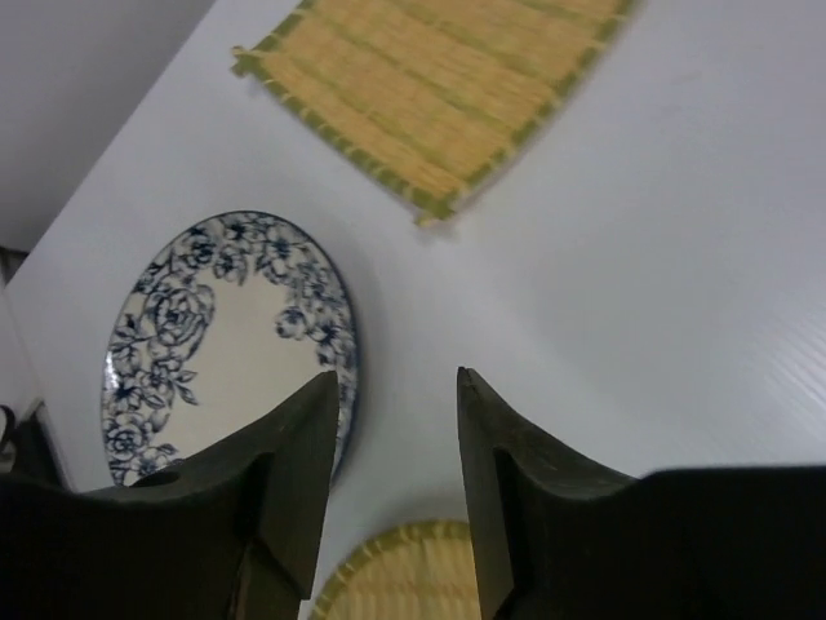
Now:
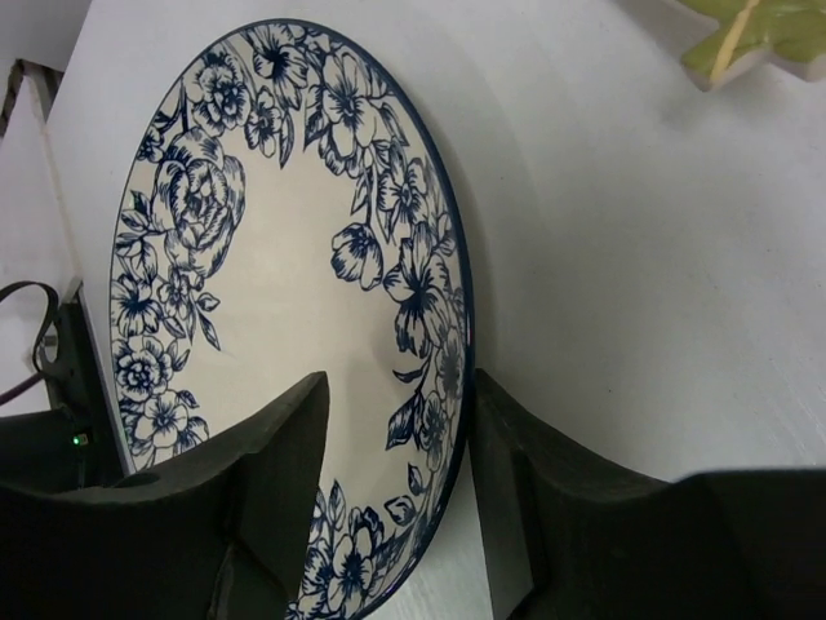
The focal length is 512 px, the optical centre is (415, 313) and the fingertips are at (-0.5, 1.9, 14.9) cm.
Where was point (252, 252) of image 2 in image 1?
[221, 337]
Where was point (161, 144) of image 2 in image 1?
[152, 282]
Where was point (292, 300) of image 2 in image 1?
[251, 359]
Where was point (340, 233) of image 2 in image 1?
[280, 314]
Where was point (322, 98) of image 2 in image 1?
[266, 247]
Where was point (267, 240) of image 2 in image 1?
[231, 329]
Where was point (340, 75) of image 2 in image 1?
[277, 235]
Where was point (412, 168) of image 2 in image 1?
[320, 273]
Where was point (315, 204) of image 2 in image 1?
[263, 303]
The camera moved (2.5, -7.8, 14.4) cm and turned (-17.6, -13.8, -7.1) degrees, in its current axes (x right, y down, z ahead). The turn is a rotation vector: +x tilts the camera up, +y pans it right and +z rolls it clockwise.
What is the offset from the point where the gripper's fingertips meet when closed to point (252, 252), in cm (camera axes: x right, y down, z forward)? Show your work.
In image 1: (221, 337)
Lens distortion: small
Corrected for the turn = (221, 337) rotated by (17.6, 13.8, 7.1) degrees = (357, 163)
Parallax in x = 357 - 252 = 105 px
Pixels from centre = 357 - 415 = -58 px
Depth = (focal length * move right - pixels from centre * move ahead) / parallax = (512 * 2.5 - (-58) * 14.4) / 105 = (1280 - (-835.2)) / 105 = 2115.2 / 105 = 20.1 cm
Right of the camera = (x - centre x) * depth / focal length = (252 - 415) * 20.1 / 512 = -6.4 cm
Down from the camera = (y - centre y) * depth / focal length = (252 - 313) * 20.1 / 512 = -2.4 cm
Offset = (right, down, depth) - fingertips = (-6.4, -2.4, 20.1) - (-0.5, 1.9, 14.9) = (-5.9, -4.3, 5.2) cm
Between the fingers? no
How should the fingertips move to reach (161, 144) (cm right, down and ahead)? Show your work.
In image 1: (152, 282)
Lens distortion: small
Corrected for the turn = (152, 282) rotated by (17.6, 13.8, 7.1) degrees = (296, 101)
Parallax in x = 296 - 161 = 135 px
Pixels from centre = 296 - 415 = -119 px
Depth = (focal length * move right - pixels from centre * move ahead) / parallax = (512 * 2.5 - (-119) * 14.4) / 135 = (1280 - (-1713.6)) / 135 = 2993.6 / 135 = 22.2 cm
Right of the camera ~ -11.2 cm
Down from the camera ~ -7.4 cm
Offset = (right, down, depth) - fingertips = (-11.2, -7.4, 22.2) - (-0.5, 1.9, 14.9) = (-10.7, -9.3, 7.3) cm
Between the fingers? no
